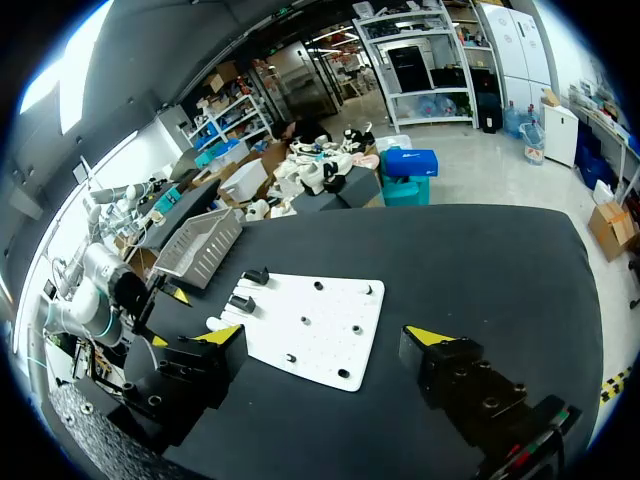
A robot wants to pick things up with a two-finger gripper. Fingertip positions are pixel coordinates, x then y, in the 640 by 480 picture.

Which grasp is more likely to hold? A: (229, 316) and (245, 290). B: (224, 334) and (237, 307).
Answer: A

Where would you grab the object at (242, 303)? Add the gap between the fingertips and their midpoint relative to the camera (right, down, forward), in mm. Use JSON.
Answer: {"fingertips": [[238, 319], [252, 293]], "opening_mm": 57, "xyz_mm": [-145, 101, 359]}

